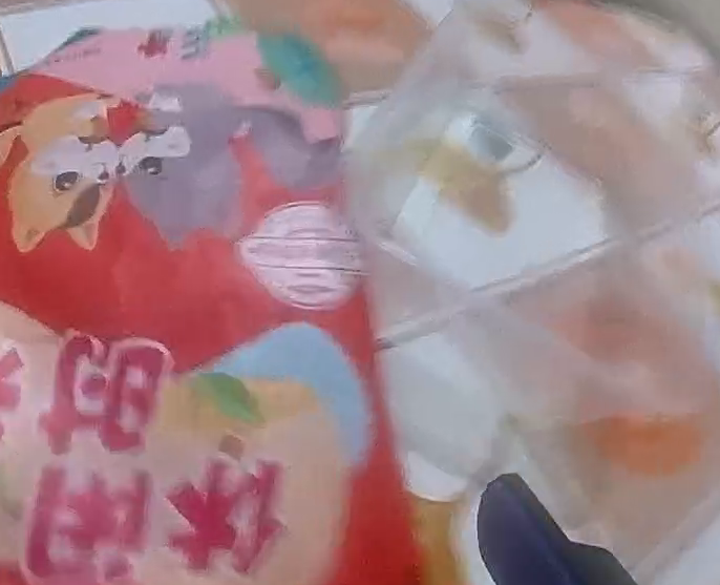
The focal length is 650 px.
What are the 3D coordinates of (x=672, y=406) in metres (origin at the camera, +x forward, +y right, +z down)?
(0.203, 0.109, 0.037)

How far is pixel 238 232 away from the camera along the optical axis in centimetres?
14.2

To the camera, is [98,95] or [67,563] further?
[98,95]

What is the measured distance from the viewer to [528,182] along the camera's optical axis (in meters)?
0.25

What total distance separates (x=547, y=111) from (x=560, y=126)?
0.01 m

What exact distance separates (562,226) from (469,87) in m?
0.08

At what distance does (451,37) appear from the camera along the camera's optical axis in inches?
11.98

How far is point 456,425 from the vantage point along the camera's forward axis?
17.1cm

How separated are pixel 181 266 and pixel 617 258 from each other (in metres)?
0.17

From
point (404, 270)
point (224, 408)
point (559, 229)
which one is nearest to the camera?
point (224, 408)

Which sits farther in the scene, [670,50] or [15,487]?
[670,50]

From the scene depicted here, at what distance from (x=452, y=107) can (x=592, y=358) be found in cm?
12.0

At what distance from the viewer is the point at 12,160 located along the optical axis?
0.444ft

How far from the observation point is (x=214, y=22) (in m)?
0.25

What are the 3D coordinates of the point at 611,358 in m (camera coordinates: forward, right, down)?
(0.206, 0.085, 0.021)

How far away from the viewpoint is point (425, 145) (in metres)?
0.24

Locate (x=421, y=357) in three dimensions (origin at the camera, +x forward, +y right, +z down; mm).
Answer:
(181, 17, 18)

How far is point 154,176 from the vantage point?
14.2cm

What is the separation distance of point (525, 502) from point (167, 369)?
7.3cm

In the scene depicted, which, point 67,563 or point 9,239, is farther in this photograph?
point 9,239

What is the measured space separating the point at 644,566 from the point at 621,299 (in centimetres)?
9.8

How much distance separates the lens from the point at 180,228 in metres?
0.14

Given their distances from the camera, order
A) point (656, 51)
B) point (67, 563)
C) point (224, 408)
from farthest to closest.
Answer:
point (656, 51)
point (224, 408)
point (67, 563)
